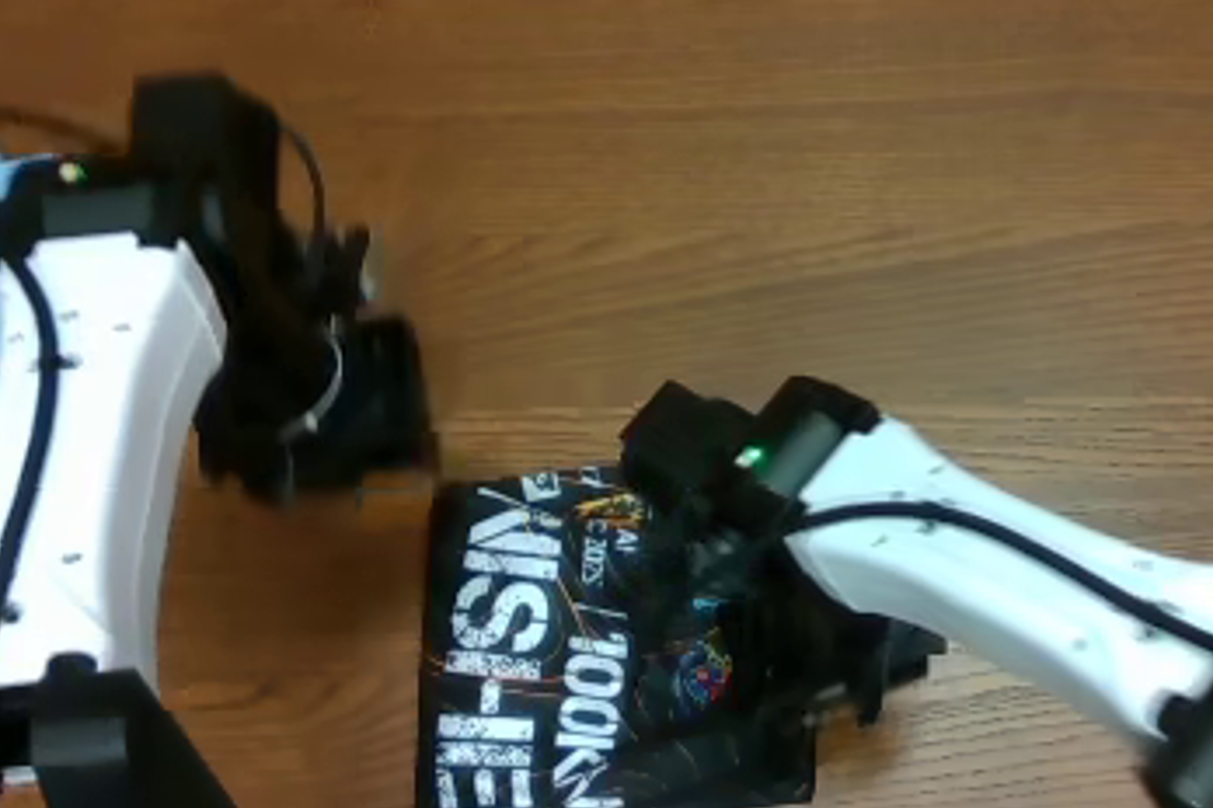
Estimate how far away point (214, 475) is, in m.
0.72
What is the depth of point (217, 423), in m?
0.73
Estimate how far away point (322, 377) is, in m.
0.69
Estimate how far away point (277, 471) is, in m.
0.72
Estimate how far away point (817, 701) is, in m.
0.77
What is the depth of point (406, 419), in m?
0.71
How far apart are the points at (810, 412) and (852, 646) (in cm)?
15.5
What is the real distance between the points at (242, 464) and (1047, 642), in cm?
39.5
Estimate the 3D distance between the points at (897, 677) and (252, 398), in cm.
33.0
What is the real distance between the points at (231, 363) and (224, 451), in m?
0.10
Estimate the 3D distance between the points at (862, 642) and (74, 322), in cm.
37.1
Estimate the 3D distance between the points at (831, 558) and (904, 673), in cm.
21.4
